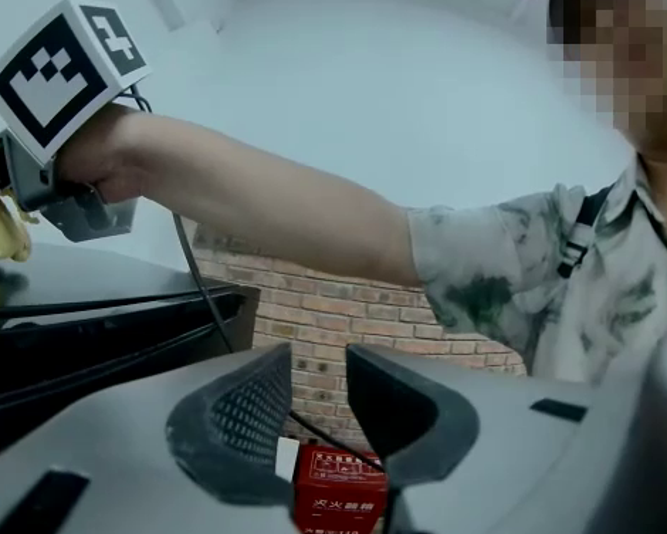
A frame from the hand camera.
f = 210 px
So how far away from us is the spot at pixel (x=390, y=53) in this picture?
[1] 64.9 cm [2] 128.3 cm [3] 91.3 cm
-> 1
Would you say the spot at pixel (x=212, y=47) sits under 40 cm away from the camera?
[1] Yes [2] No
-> 2
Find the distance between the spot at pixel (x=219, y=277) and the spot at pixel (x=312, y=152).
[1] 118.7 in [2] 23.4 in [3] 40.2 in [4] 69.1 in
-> 2
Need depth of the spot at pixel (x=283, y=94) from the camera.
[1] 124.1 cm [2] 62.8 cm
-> 2
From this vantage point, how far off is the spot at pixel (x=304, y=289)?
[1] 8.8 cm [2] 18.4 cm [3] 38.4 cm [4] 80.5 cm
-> 4
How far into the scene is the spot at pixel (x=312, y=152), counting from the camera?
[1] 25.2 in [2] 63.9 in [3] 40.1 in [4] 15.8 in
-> 1
